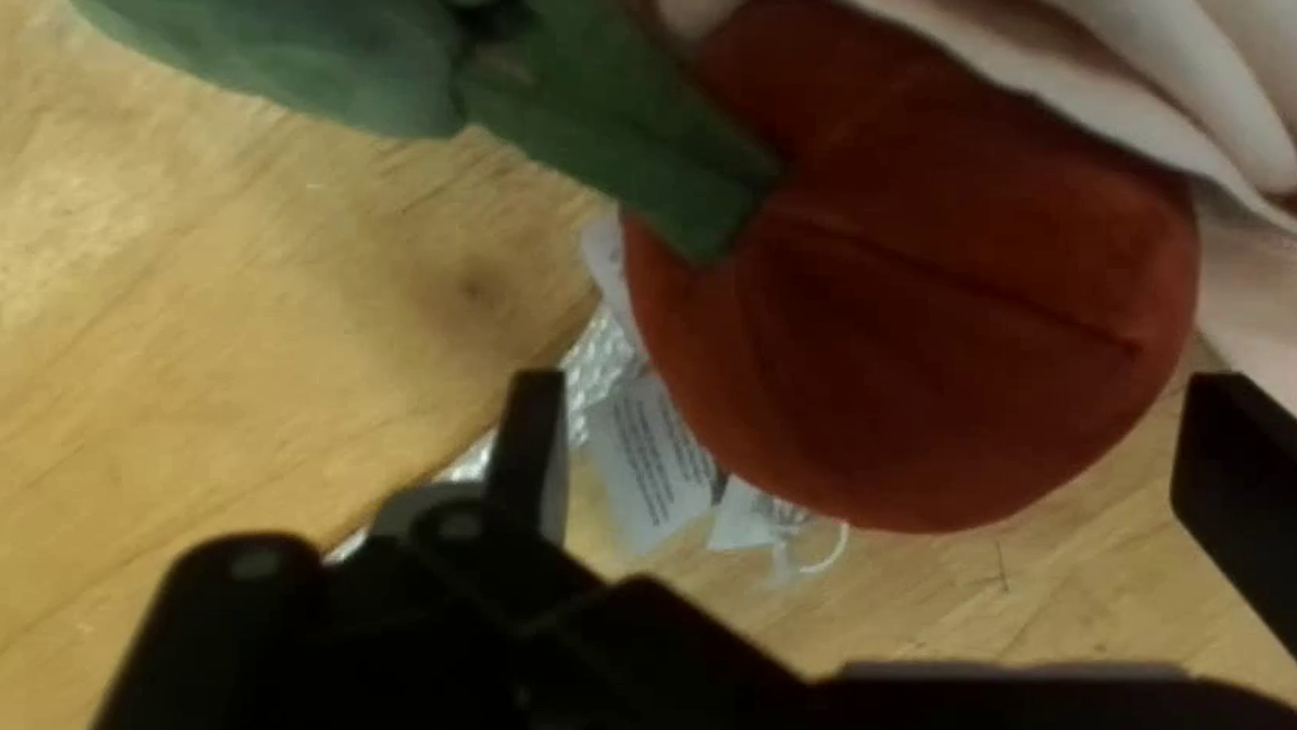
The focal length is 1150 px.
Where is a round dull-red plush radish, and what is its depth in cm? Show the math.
Position in the image: (924, 310)
Edge pixels: (784, 499), (1002, 91)
Size in pixels = √((1002 − 784)² + (499 − 91)²) = 463 px
Real size ≈ 6.0 cm
Distance = focal length × real size ÷ size in pixels = 1150 × 6.0 ÷ 463 = 14.9 cm
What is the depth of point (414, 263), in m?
0.204
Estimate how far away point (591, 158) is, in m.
0.147
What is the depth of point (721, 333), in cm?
14.9
